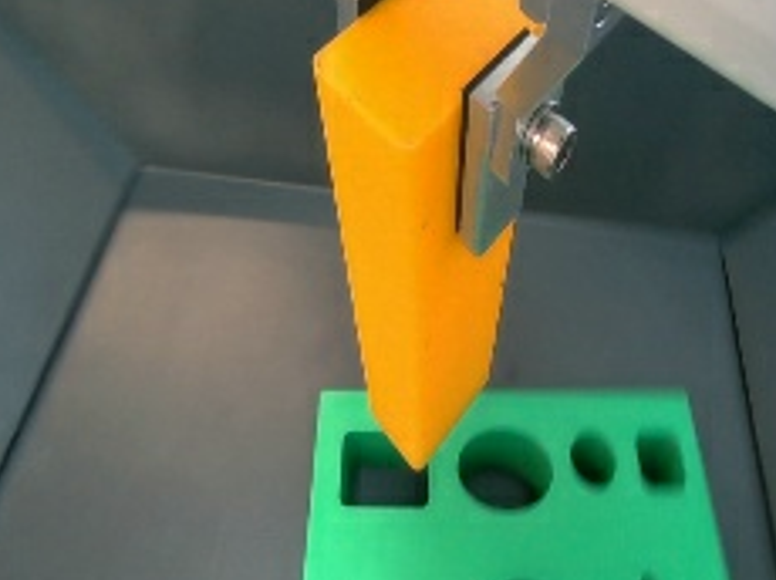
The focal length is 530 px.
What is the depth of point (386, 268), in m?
0.141
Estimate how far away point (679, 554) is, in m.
0.286
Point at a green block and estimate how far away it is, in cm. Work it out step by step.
Location: (592, 514)
Edge pixels: (308, 551), (720, 551)
Apparent span = 720 - 308 = 412 px
Real span ≈ 22.7 cm
Depth = focal length × real span / apparent span = 530 × 22.7 / 412 = 29.2 cm
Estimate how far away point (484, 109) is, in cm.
10.5
